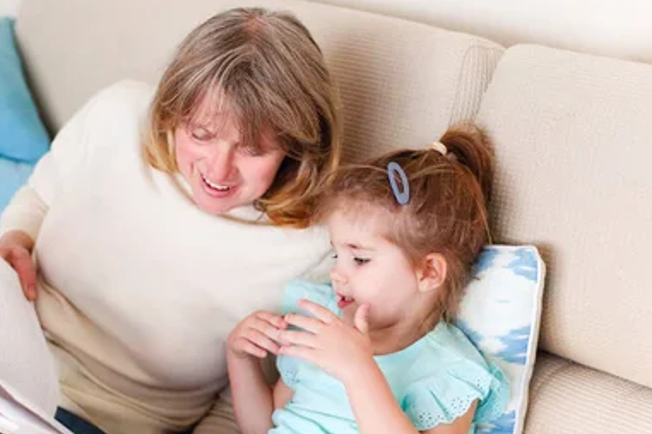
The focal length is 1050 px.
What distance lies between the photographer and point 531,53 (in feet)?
4.84

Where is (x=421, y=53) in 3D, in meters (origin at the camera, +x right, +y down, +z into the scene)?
(0.14, -0.24, 1.54)

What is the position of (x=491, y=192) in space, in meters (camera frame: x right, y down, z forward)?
(0.23, -0.03, 1.45)

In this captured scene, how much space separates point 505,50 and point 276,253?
0.45 meters

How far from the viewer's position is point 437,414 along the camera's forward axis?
1265 mm

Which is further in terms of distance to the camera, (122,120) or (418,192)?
(122,120)

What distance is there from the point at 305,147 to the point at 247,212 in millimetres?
153

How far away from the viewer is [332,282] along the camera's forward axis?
1.44 m

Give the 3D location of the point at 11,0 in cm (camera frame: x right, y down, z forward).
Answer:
(-78, -54, 258)

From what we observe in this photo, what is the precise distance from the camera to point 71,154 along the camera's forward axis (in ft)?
5.50

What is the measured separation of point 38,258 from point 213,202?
34 cm

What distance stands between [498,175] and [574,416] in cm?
34

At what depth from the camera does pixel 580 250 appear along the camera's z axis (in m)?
1.37

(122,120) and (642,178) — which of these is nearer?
(642,178)

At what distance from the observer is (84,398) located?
5.01ft

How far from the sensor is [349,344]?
48.8 inches

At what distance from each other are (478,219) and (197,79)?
0.42m

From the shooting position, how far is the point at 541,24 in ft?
5.44

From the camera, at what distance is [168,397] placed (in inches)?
63.0

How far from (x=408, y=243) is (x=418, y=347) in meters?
0.14
